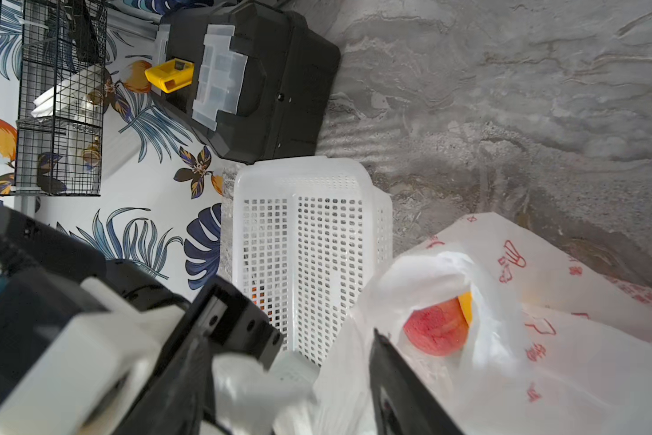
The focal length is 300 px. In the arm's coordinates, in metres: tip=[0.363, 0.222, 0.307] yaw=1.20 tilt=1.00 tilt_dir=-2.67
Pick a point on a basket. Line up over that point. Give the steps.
Basket: pixel (310, 213)
Spot straight below the gripper: (524, 269)
Offset right in the picture ≈ -0.284 m
Offset up in the picture ≈ 0.056 m
Picture right, in the arm's axes = (cos(yaw), sin(yaw)) = (cos(1.20), sin(1.20)) = (0.362, 0.932)
Picture up, in the arm's axes = (-sin(yaw), cos(yaw)) = (-0.932, 0.362)
Move = offset right × picture right + offset up × picture up = -0.284 × (0.362, 0.932) + 0.056 × (-0.932, 0.362) = (-0.155, -0.244) m
Goal = tip + move = (0.363, 0.222) + (-0.155, -0.244) = (0.208, -0.022) m
Length of the move = √((-0.155)² + (-0.244)²) = 0.289 m
Lined up before the move (within 0.02 m)? 0.289 ≥ 0.02, so no
